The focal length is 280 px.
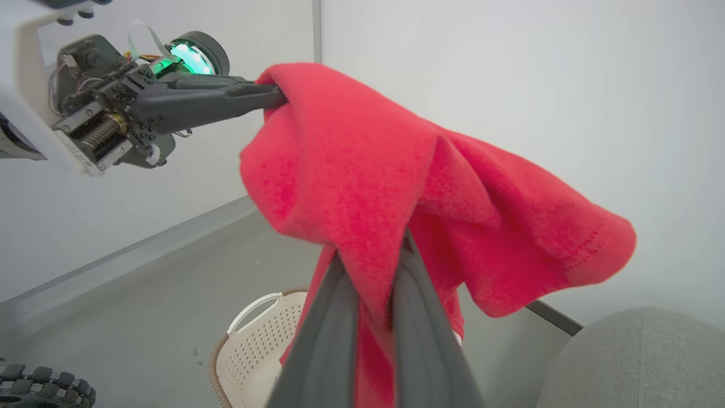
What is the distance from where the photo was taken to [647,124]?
0.471 metres

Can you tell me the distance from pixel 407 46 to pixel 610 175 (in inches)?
22.92

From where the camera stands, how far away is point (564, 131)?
0.567 metres

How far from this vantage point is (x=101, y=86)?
149mm

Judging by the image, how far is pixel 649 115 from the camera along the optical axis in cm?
46.6

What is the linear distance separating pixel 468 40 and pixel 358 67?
15.37 inches

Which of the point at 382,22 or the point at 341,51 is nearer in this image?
the point at 382,22

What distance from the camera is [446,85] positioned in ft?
2.360

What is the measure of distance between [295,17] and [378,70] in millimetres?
281

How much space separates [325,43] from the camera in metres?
0.974

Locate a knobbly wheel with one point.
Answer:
(46, 385)

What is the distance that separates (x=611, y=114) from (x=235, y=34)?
0.881 meters

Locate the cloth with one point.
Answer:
(376,255)

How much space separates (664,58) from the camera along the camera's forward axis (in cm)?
42.8

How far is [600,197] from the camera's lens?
0.556 metres

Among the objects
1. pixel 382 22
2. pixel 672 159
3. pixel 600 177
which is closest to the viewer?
pixel 672 159

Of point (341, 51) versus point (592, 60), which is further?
point (341, 51)

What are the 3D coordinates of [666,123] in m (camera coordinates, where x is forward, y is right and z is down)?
(0.452, 0.507, -0.172)

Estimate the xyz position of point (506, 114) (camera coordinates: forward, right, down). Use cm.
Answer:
(63.8, 32.1, -25.2)
